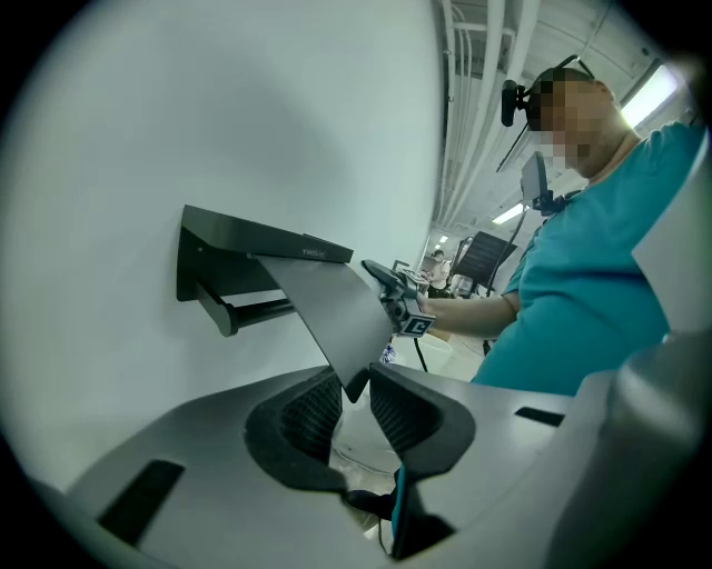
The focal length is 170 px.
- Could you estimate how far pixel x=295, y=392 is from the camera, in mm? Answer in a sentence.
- Pixel x=295, y=392 has a depth from the camera of 66mm.
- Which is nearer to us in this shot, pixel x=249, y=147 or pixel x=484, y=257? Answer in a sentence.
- From the camera's viewpoint, the closer of pixel x=249, y=147 and pixel x=484, y=257 is pixel x=249, y=147.
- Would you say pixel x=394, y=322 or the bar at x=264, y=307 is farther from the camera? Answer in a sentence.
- Looking at pixel x=394, y=322 and the bar at x=264, y=307, the one further back is pixel x=394, y=322.
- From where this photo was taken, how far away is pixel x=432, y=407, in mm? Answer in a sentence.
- Pixel x=432, y=407 is at a depth of 56mm.
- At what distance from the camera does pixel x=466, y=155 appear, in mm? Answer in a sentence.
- The distance from the camera to pixel x=466, y=155 is 1301mm.
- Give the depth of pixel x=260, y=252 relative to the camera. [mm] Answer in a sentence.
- Along the camera's viewing axis, pixel x=260, y=252 is 113mm out.
